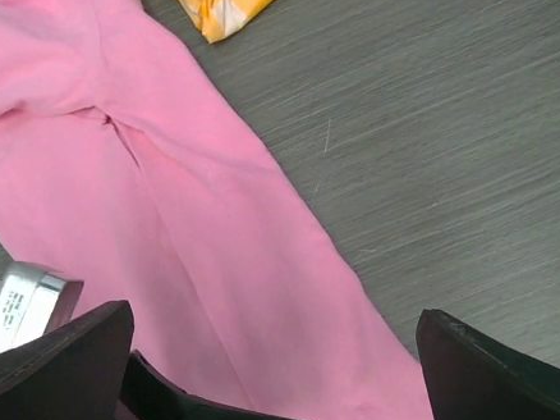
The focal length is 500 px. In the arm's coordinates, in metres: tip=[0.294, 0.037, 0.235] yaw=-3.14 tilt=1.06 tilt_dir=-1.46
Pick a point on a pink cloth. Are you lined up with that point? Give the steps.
Pink cloth: pixel (81, 129)
Where the gripper would land if it went straight down: (332, 340)
Gap right in the image ≈ -0.199 m
Gap up in the image ≈ 0.165 m
Image right, in the arm's axes = (cos(yaw), sin(yaw)) = (cos(-3.14), sin(-3.14)) = (-1.000, -0.002)
Image up, in the arm's axes = (-sin(yaw), cos(yaw)) = (0.002, -1.000)
Move = gap right * image right + gap up * image up = -0.199 * (-1.000, -0.002) + 0.165 * (0.002, -1.000) = (0.199, -0.165) m
Goal = tip + move = (0.294, 0.037) + (0.199, -0.165) = (0.493, -0.128) m
Length of the move = sqrt(0.199^2 + (-0.165)^2) = 0.259 m
Lined up (within 0.02 m)? 0.259 >= 0.02, so no
